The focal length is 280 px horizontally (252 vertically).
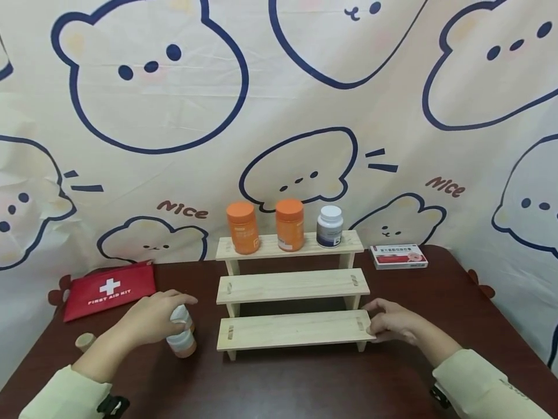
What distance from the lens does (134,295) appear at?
65.6 centimetres

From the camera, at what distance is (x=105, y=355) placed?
357 millimetres

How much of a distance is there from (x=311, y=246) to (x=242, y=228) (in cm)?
14.8

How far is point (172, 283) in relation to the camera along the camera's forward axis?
0.715 metres

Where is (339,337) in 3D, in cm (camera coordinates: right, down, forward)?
(11.3, 26.3, 51.0)

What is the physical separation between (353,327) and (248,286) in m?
0.219

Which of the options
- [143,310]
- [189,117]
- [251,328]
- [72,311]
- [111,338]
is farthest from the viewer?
[72,311]

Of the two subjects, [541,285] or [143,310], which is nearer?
[143,310]

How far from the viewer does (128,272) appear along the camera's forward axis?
0.695 m

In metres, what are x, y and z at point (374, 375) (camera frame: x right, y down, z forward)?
(0.182, 0.353, 0.528)

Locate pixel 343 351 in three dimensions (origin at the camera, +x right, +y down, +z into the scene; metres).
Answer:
(0.127, 0.312, 0.546)

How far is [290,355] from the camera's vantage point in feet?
1.804

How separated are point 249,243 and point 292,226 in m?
0.092

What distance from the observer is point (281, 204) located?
517 mm

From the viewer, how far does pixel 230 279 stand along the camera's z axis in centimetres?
56.4

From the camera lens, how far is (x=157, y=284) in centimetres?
70.7

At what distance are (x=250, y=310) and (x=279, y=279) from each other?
198mm

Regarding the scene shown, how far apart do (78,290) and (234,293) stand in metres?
0.414

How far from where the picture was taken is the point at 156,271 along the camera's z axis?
2.429 feet

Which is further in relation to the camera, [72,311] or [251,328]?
[72,311]

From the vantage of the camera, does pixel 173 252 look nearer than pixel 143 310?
No

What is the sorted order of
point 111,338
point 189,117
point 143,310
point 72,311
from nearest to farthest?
point 111,338, point 143,310, point 189,117, point 72,311

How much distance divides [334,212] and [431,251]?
1.361ft
